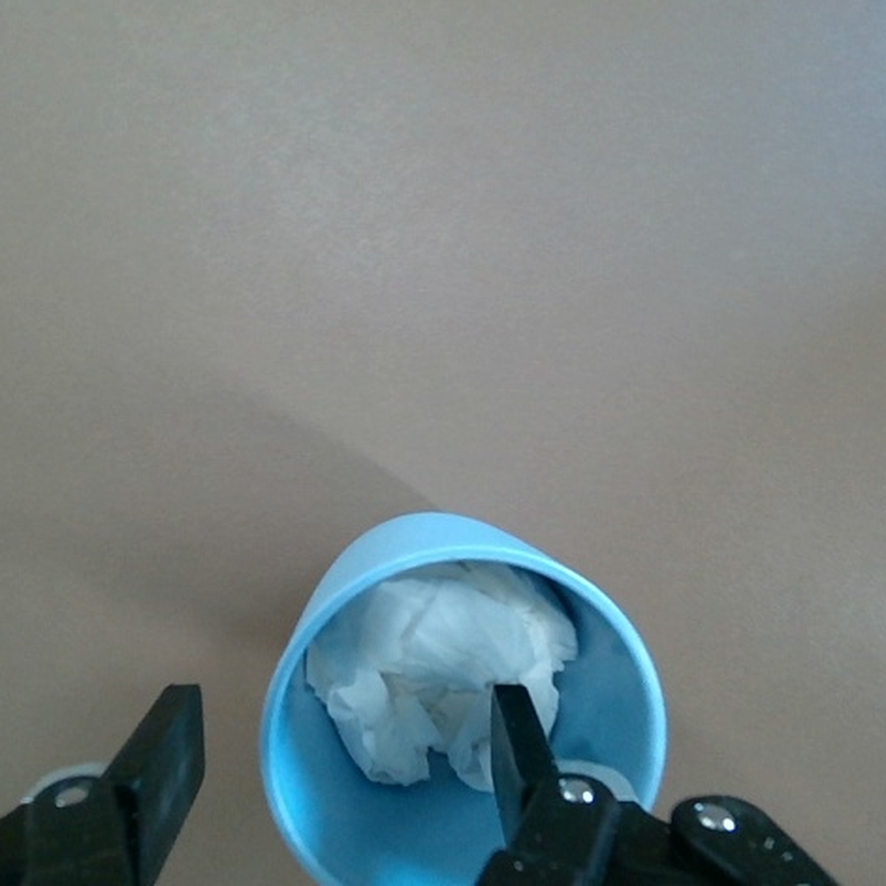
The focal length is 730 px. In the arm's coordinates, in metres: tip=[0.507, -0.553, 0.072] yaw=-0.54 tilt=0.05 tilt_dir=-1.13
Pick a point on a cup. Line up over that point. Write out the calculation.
Cup: at (424, 834)
Where the gripper would land: (346, 695)
Offset right in the picture ≈ 0.017 m
Offset up in the picture ≈ -0.033 m
Picture right, in the arm's axes = (cos(yaw), sin(yaw)) = (cos(-0.54), sin(-0.54)) = (0.858, -0.514)
Picture up, in the arm's axes = (-sin(yaw), cos(yaw)) = (0.514, 0.858)
Move = offset right × picture right + offset up × picture up = 0.017 × (0.858, -0.514) + (-0.033) × (0.514, 0.858) = (-0.002, -0.037) m
Goal = tip + move = (0.507, -0.553) + (-0.002, -0.037) = (0.505, -0.590) m
Length of the move = √((-0.002)² + (-0.037)²) = 0.037 m
Already lined up (within 0.02 m)? 0.037 ≥ 0.02, so no
